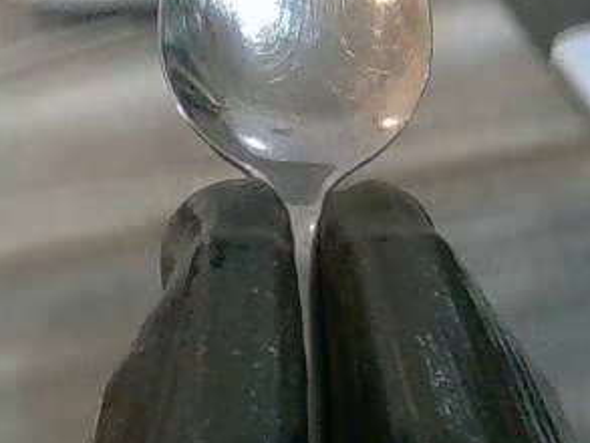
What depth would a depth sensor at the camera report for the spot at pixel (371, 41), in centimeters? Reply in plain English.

It's 11.7 cm away.

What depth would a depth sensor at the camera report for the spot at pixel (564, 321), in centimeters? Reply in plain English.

It's 18.4 cm away.

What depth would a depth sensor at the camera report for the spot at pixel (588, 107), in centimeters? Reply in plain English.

It's 26.6 cm away.

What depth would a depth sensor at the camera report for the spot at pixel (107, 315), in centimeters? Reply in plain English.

It's 19.9 cm away.

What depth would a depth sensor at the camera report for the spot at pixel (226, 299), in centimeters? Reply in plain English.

It's 7.1 cm away.

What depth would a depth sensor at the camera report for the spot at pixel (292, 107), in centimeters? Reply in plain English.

It's 11.6 cm away.

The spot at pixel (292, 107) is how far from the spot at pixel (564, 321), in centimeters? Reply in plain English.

Around 9.7 cm, point to point.

